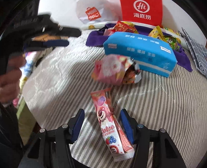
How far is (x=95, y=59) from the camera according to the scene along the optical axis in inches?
8.42

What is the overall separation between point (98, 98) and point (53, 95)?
0.398ft

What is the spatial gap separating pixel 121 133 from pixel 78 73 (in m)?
0.160

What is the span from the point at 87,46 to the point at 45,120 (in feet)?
0.899

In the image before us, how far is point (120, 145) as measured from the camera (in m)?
0.078

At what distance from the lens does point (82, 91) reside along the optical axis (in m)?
0.160

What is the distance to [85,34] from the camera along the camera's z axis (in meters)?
0.377

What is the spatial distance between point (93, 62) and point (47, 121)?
185 mm

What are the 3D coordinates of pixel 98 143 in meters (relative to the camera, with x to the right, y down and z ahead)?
(-0.008, 0.089, 0.097)

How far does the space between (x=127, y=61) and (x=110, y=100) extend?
68 mm

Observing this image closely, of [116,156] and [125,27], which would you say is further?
[125,27]

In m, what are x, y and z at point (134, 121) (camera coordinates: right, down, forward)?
(0.036, 0.042, 0.081)

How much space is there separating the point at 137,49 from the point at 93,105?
132mm

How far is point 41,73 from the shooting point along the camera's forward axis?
0.241 m

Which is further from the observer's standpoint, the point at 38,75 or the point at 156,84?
the point at 38,75

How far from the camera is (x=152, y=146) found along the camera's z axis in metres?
0.077

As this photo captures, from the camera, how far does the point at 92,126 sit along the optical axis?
0.377 ft

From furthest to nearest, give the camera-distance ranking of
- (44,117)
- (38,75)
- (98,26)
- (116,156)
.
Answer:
(98,26), (38,75), (44,117), (116,156)

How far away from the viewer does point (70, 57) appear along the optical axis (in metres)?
0.252

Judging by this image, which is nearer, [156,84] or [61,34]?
[61,34]

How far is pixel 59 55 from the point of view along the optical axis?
288 millimetres

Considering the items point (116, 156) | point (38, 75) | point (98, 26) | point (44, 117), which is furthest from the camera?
point (98, 26)

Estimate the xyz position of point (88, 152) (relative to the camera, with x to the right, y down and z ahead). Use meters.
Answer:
(-0.022, 0.104, 0.089)
